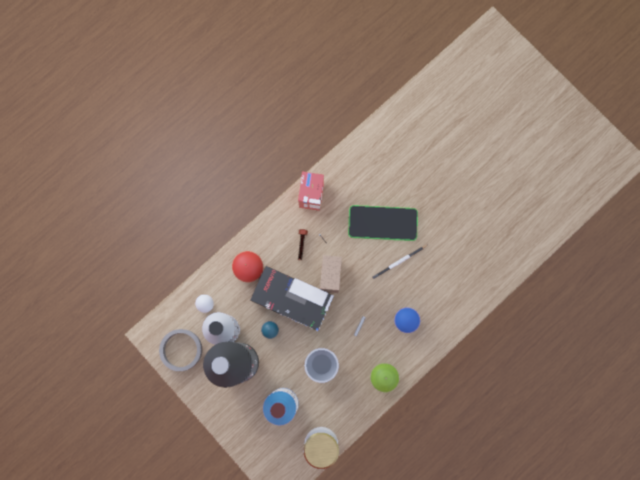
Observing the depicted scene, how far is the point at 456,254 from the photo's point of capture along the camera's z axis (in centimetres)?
166.3

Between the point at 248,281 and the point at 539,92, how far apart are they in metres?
0.82

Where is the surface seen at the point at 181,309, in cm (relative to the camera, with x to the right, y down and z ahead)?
(-31.5, 15.8, 164.9)

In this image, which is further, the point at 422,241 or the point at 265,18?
the point at 265,18

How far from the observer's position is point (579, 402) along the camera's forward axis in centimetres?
230.4

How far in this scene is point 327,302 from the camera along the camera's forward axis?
1.59 m

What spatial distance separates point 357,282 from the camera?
5.431 ft

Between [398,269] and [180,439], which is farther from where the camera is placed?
[180,439]

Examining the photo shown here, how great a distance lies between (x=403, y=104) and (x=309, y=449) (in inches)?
32.10

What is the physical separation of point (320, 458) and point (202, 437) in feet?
2.96

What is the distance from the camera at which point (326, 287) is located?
5.133 feet

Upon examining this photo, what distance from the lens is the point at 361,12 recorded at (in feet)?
8.22

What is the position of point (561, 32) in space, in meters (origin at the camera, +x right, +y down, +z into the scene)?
(0.829, -0.712, 2.490)

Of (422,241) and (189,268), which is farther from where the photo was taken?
(189,268)

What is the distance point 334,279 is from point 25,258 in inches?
50.84

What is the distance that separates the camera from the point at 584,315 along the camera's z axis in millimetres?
2345

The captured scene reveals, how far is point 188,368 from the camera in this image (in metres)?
1.60

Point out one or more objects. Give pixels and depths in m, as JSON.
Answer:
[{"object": "bottle", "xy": [230, 364], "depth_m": 1.348}]
